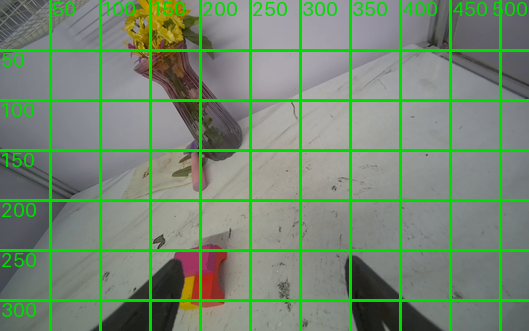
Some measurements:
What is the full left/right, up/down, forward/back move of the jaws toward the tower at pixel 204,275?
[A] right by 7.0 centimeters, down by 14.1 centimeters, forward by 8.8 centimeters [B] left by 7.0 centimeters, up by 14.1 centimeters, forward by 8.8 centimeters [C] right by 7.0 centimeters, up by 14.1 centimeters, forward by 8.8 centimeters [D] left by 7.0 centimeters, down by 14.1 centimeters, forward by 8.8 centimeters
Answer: [D]
